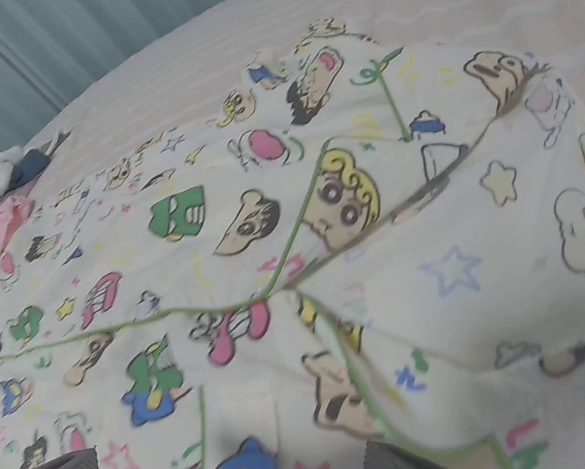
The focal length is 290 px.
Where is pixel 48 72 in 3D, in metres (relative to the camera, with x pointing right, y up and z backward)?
(-1.103, 0.885, -1.040)

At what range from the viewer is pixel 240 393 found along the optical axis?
0.11 metres

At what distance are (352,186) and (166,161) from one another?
0.663ft

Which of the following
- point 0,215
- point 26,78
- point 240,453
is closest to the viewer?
point 240,453

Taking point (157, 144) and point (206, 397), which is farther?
point (157, 144)

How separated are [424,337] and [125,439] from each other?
158 millimetres

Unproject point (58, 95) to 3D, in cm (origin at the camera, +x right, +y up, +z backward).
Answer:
(-110.7, 79.0, -113.0)

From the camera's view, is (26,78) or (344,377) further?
(26,78)

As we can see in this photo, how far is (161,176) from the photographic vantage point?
10.08 inches

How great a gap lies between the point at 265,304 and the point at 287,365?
35mm

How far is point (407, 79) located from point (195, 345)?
0.19m

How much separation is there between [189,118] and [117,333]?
0.26 meters

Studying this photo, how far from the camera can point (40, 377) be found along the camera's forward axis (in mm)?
148

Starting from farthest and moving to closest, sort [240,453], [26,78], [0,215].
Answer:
[26,78]
[0,215]
[240,453]

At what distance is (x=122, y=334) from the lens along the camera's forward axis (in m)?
0.15

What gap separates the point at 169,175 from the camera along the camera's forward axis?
25.1cm

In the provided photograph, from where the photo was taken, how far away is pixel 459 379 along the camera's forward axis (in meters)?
0.09

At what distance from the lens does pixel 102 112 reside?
56.3 centimetres

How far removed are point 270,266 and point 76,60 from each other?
159.6 cm

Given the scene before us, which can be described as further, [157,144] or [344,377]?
[157,144]

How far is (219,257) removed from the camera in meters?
0.17

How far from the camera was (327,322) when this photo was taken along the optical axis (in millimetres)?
111

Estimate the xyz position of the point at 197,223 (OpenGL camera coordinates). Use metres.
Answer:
(-0.066, 0.009, -0.199)
